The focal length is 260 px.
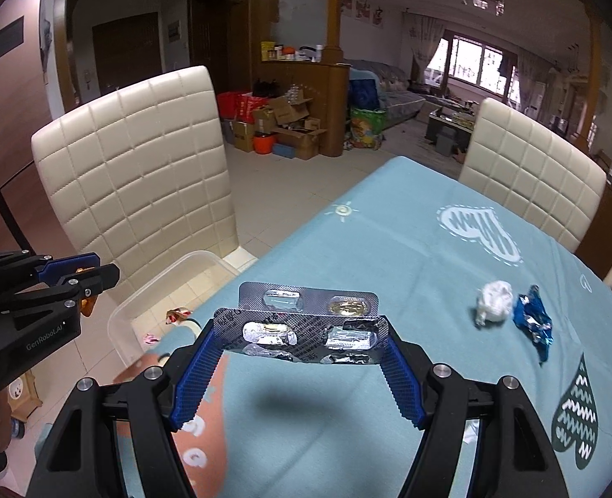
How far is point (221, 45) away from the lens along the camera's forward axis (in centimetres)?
234.7

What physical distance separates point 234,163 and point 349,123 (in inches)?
47.26

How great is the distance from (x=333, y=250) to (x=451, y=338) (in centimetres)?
16.6

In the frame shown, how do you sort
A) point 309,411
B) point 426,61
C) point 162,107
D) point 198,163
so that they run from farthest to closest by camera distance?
point 426,61, point 198,163, point 162,107, point 309,411

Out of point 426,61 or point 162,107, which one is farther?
point 426,61

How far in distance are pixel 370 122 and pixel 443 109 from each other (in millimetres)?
2396

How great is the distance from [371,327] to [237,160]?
233.5 centimetres

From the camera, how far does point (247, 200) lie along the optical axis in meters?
1.723

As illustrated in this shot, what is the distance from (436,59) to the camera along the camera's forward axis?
390.2 cm

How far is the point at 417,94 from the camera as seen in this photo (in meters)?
3.958

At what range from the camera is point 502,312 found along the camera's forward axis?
8.28 inches

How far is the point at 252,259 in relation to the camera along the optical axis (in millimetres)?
707

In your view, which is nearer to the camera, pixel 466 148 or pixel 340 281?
pixel 340 281

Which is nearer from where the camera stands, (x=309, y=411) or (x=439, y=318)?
(x=309, y=411)

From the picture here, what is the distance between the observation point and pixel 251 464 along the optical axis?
0.447 ft

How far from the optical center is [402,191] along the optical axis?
40.9cm

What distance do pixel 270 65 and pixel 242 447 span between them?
2.615m

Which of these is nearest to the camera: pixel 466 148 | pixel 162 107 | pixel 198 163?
pixel 162 107

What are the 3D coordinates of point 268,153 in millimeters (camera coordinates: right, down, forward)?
(-343, -897, 2275)

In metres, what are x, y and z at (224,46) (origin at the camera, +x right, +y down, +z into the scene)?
(-0.986, -2.530, 2.352)

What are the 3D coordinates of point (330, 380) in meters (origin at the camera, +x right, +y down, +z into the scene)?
(0.021, 0.108, 0.191)

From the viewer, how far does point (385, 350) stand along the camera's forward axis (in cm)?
9.4

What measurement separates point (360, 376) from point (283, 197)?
1638 mm
